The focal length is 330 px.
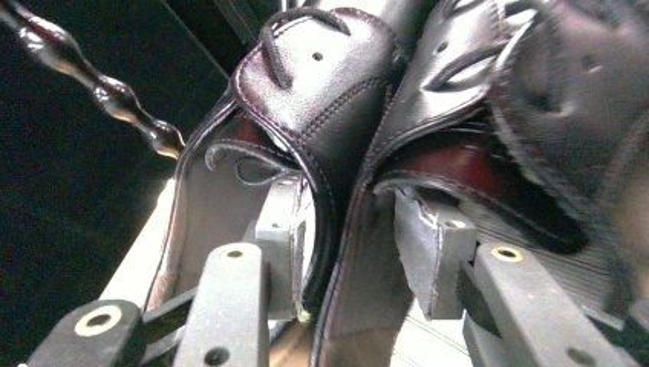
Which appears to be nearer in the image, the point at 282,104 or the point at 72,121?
the point at 282,104

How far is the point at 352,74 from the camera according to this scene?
0.134 m

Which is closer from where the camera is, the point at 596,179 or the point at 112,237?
the point at 596,179

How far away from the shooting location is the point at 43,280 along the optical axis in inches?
36.73

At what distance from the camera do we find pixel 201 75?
1271mm

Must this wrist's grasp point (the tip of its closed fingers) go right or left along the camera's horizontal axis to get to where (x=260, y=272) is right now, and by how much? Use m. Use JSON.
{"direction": "left", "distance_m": 0.021}

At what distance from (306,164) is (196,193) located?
0.253ft

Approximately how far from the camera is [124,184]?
3.533ft

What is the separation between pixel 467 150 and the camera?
0.094 m

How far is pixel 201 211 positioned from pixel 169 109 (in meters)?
1.162

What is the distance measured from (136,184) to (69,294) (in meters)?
0.377

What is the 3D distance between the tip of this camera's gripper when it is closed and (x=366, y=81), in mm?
53

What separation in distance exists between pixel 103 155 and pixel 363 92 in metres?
1.119

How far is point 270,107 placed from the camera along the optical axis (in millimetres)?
120

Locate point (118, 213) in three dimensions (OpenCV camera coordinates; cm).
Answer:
(-66.7, 9.8, 107.6)

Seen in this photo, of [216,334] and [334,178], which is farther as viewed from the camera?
[334,178]

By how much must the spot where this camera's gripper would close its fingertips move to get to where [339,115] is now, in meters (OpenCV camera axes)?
(-0.003, -0.032, 0.013)

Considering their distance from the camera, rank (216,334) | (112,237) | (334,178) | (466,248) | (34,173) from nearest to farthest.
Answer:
(216,334) < (466,248) < (334,178) < (34,173) < (112,237)

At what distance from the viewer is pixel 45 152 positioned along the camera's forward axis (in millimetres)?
897

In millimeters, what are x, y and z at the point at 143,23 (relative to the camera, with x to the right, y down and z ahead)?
(-585, -517, 1070)

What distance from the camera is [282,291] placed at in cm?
7.6

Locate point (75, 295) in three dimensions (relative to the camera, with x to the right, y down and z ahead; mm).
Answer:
(-756, 344, 1006)

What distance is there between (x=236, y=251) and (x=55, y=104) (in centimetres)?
111.8

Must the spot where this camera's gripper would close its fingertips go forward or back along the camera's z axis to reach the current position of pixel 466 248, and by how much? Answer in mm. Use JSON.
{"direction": "back", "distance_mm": 39}

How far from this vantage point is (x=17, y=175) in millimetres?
861

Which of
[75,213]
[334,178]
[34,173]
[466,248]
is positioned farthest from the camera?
[75,213]

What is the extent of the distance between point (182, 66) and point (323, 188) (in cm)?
129.3
